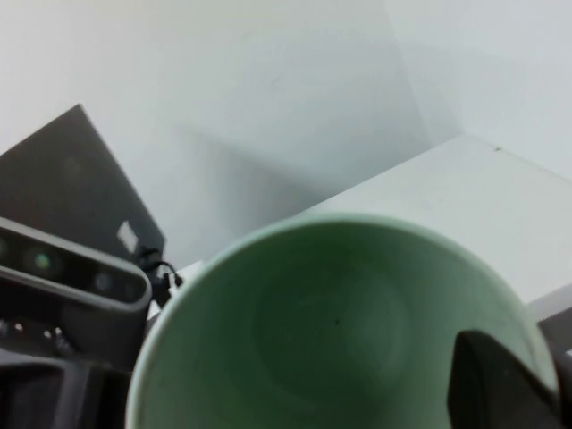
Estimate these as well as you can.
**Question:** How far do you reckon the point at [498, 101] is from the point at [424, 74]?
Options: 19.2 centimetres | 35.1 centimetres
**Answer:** 19.2 centimetres

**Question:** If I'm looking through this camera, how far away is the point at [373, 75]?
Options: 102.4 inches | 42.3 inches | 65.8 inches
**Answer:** 42.3 inches

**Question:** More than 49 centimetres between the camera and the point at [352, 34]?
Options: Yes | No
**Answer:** Yes

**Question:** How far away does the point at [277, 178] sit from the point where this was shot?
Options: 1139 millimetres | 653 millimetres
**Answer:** 1139 millimetres

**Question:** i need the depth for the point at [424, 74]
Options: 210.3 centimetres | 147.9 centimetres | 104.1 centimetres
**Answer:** 104.1 centimetres

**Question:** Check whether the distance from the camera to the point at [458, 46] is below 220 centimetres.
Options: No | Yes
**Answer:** Yes

